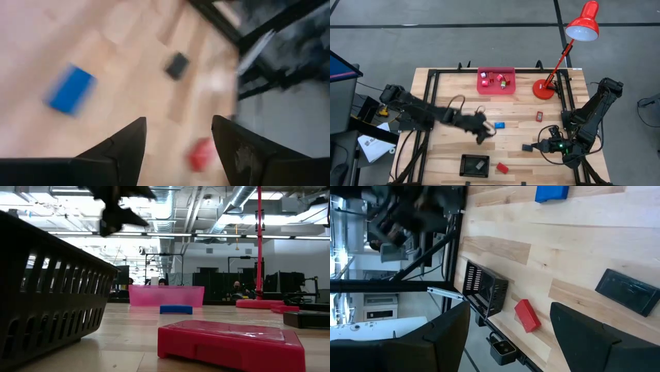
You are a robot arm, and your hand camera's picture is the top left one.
Q1. Estimate the actual length of the blue block seen at 69,89.
A1. 65 mm.

